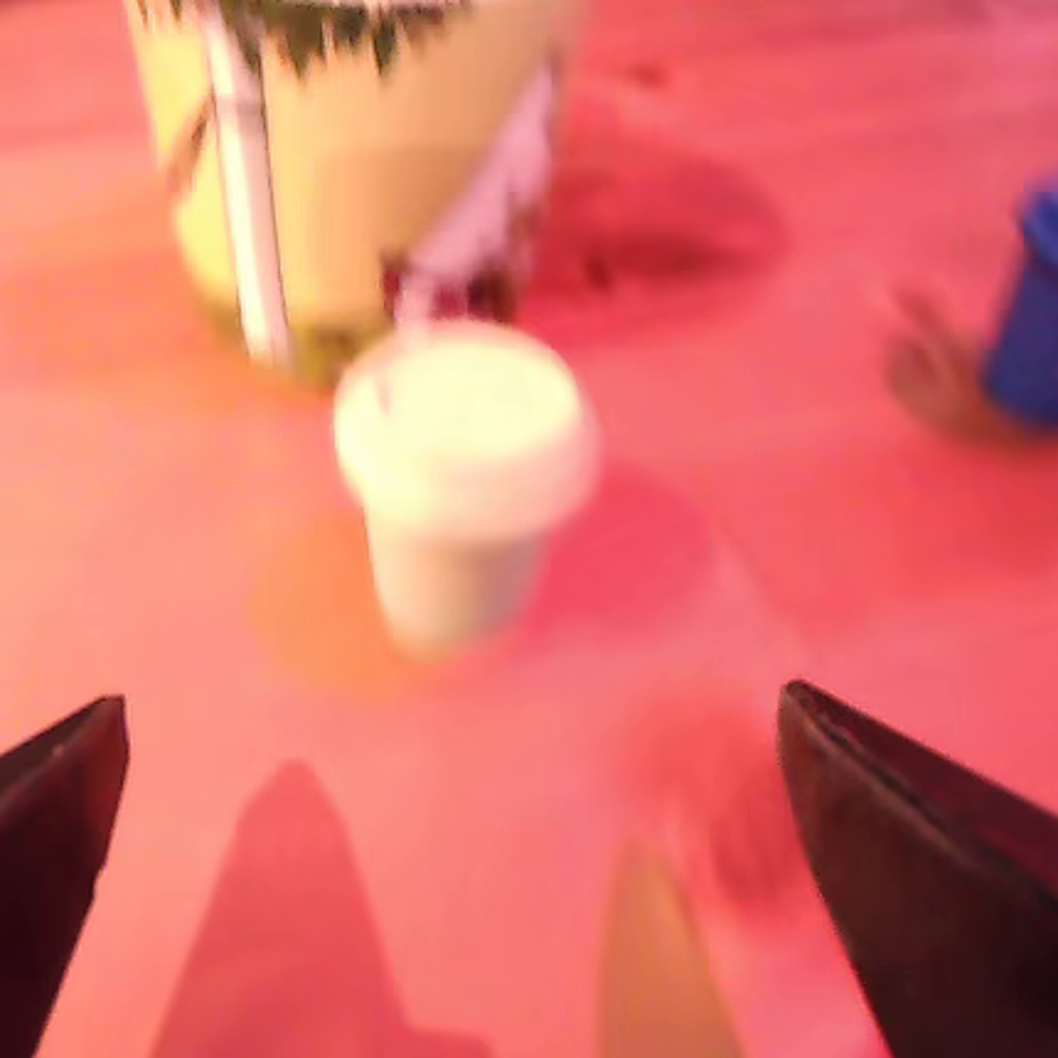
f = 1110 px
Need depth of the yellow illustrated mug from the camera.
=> In this image, the depth of the yellow illustrated mug is roughly 6.6 inches.
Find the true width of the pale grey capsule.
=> A gripper closing on the pale grey capsule needs an opening of about 1.4 inches.
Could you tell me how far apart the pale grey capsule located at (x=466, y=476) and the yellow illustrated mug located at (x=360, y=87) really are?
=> The straight-line distance between the pale grey capsule and the yellow illustrated mug is 2.5 inches.
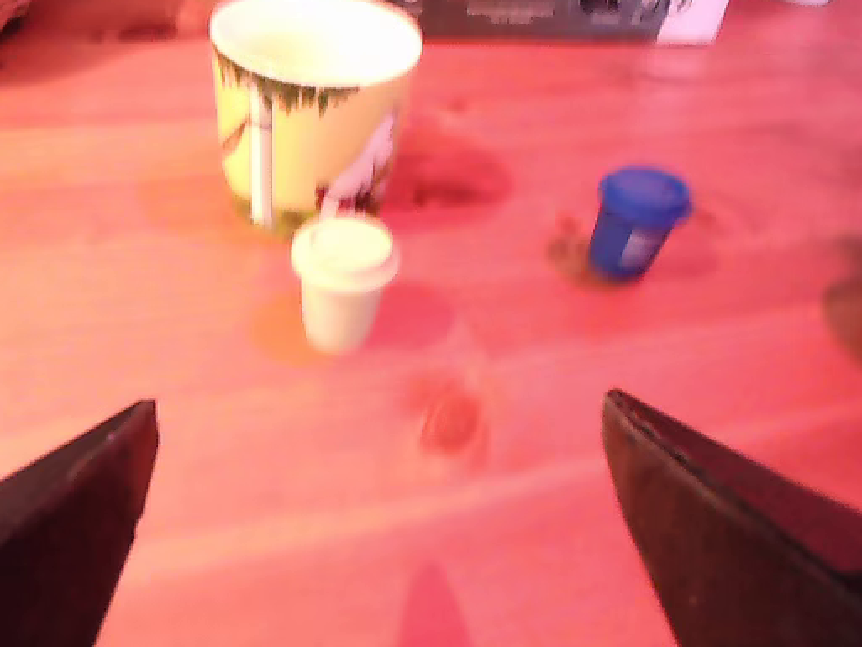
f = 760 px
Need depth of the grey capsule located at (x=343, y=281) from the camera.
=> In this image, the depth of the grey capsule located at (x=343, y=281) is roughly 9.7 inches.
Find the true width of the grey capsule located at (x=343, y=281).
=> A gripper closing on the grey capsule located at (x=343, y=281) needs an opening of about 1.3 inches.
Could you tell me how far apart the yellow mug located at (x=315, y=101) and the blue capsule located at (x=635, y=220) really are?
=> The straight-line distance between the yellow mug and the blue capsule located at (x=635, y=220) is 5.2 inches.
